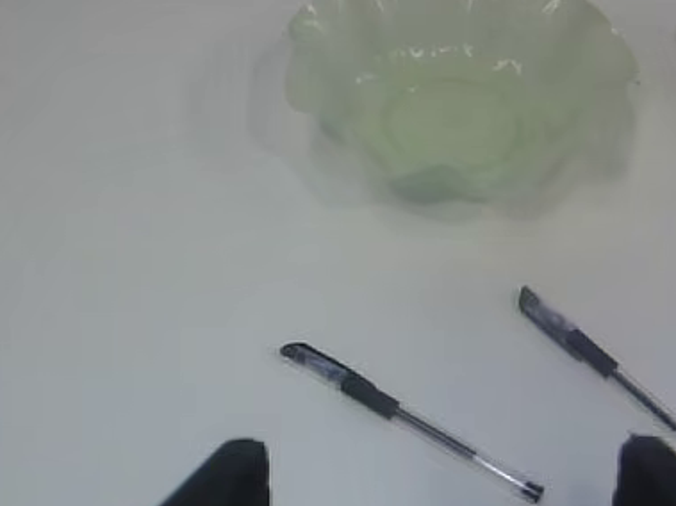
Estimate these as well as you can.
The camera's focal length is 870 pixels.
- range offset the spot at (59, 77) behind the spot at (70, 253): 97 millimeters
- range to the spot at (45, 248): 512 millimeters
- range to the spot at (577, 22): 562 millimeters
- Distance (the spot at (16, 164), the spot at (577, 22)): 360 millimeters
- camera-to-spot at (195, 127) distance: 574 millimeters
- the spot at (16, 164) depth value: 555 millimeters
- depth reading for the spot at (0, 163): 555 millimeters
